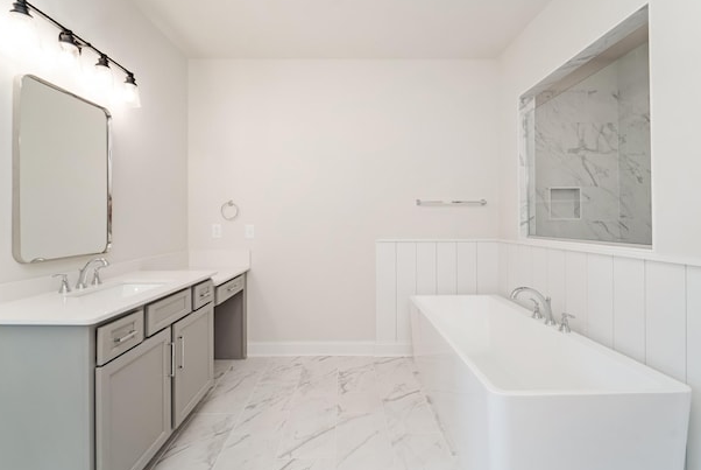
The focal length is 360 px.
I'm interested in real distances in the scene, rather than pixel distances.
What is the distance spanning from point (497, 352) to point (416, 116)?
2.01 meters

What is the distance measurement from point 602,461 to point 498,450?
35 cm

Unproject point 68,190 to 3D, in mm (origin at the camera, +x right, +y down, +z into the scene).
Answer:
(-1400, -220, 1815)

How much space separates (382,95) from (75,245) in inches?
96.4

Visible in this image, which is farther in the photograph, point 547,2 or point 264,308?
point 264,308

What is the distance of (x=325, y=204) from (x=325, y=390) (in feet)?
4.83

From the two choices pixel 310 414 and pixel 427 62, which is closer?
pixel 310 414

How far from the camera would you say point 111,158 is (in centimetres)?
210

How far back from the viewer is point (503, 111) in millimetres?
3057

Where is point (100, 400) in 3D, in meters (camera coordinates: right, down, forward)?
(-0.90, 0.59, 1.32)

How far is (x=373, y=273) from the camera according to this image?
10.4 ft

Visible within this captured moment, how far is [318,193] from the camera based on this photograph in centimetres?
313

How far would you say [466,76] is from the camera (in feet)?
10.2

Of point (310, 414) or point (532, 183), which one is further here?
point (532, 183)

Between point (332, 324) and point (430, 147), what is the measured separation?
1768 mm

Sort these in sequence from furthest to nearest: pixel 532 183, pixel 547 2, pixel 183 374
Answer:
1. pixel 532 183
2. pixel 547 2
3. pixel 183 374

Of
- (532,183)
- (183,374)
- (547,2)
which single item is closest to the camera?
(183,374)

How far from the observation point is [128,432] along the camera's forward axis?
1.48 metres

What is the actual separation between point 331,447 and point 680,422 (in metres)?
1.47

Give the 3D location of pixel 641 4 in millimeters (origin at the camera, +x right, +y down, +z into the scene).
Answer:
(1280, -1016, 1565)

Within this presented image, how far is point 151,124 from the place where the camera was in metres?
2.57

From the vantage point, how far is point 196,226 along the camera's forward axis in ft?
10.3

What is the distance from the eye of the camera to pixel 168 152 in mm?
2789
